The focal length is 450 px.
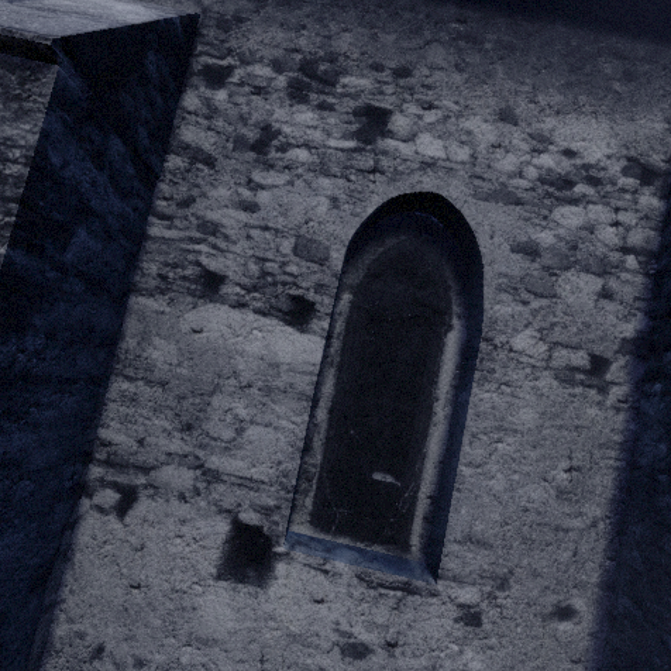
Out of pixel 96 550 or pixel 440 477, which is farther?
pixel 440 477

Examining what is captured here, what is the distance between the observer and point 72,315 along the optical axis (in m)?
2.58

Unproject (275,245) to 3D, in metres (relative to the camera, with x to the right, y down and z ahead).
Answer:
(-0.43, -0.63, 3.26)

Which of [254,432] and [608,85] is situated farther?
[608,85]

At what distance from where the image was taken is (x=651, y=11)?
3.51 meters

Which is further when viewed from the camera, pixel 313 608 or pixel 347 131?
pixel 347 131

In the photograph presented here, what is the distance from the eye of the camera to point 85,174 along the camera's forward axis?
2477mm

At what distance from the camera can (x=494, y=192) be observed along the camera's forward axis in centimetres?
332

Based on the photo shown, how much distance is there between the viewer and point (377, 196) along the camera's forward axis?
3311 mm

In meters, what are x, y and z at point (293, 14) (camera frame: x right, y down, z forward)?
(-0.31, -2.35, 3.48)

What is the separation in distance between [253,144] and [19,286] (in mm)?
1897

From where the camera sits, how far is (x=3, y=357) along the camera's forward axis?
2.10 metres

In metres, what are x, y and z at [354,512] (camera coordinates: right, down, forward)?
(0.15, 1.37, 3.41)

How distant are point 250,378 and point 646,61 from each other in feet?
12.2

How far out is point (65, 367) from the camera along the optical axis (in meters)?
2.59

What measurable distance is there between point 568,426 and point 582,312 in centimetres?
82

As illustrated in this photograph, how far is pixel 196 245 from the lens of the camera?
3251mm

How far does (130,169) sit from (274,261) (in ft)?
3.47

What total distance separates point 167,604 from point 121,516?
0.66 m

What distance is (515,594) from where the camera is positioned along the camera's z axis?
2.97 metres

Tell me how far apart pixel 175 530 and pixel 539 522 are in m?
2.50
